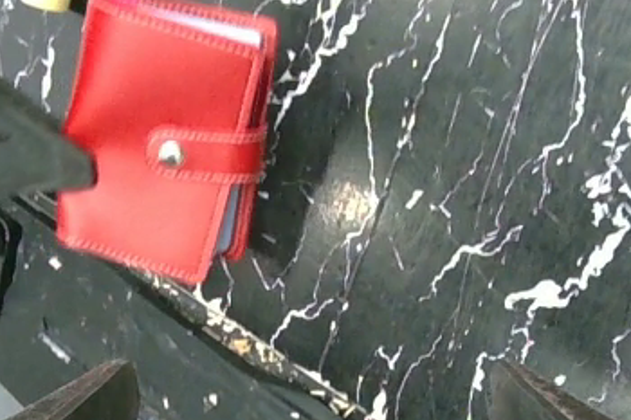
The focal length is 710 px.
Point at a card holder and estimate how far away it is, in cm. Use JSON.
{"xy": [175, 74], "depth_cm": 26.4}
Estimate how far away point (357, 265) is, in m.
0.29
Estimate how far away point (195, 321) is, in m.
0.36
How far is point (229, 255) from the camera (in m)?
0.30
